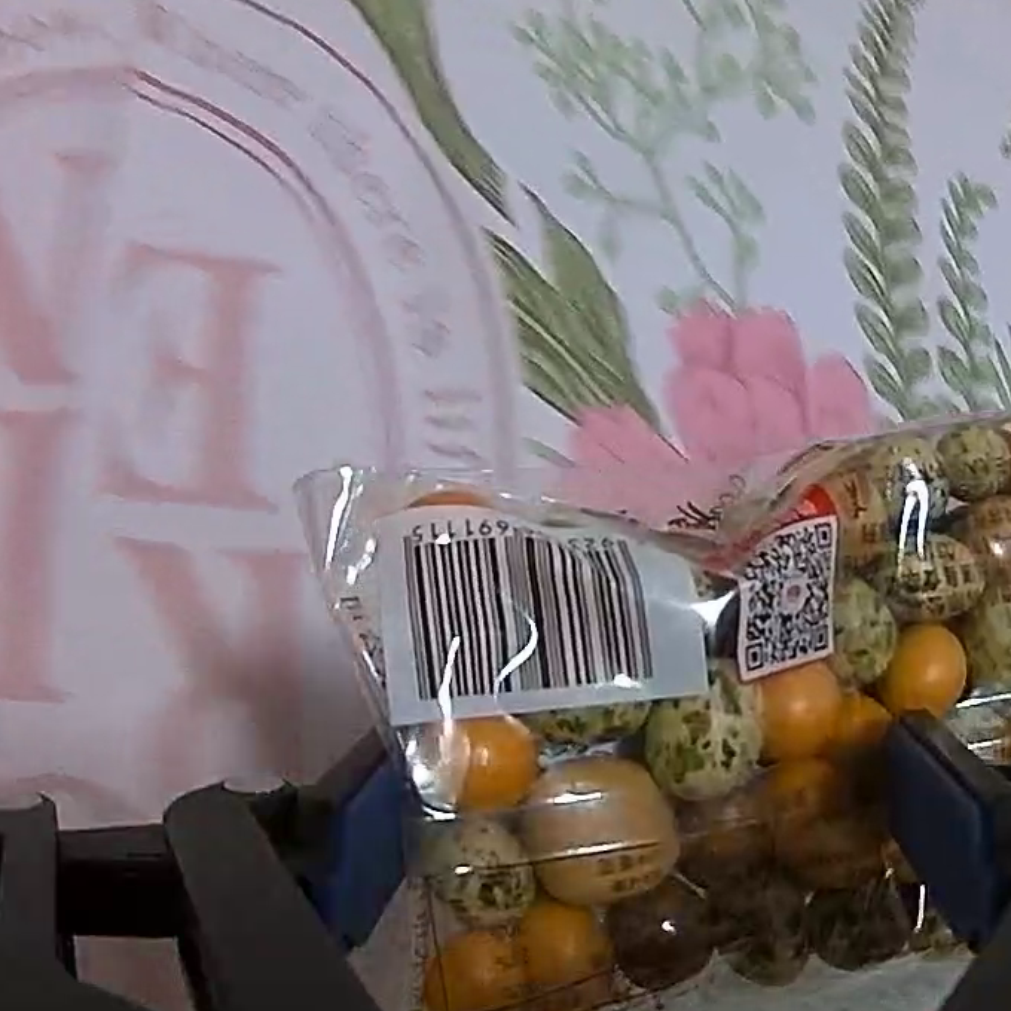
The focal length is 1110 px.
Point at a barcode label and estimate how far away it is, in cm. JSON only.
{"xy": [500, 617], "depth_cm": 13.8}
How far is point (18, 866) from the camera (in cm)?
7.8
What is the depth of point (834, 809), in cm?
15.1
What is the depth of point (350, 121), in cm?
32.2
